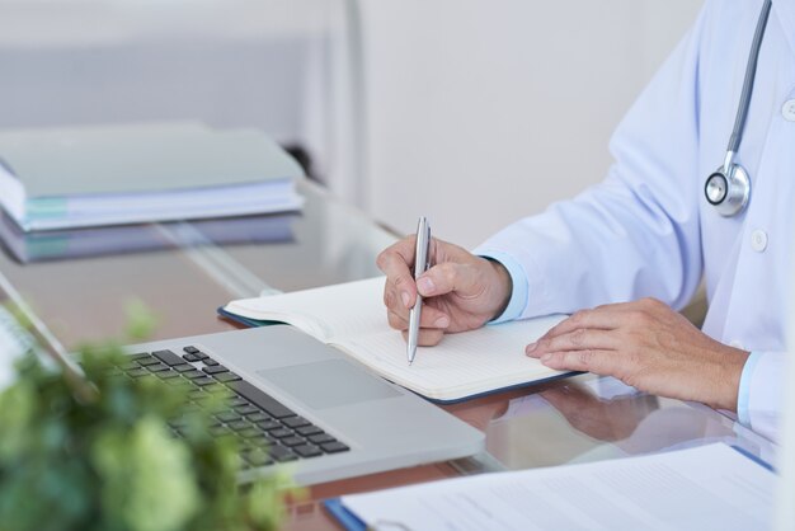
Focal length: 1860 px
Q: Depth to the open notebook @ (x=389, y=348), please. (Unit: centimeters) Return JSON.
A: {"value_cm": 171.5}
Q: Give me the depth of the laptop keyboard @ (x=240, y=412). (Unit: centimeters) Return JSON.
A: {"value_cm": 150.1}
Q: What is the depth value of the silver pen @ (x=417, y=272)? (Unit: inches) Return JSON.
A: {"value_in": 70.3}
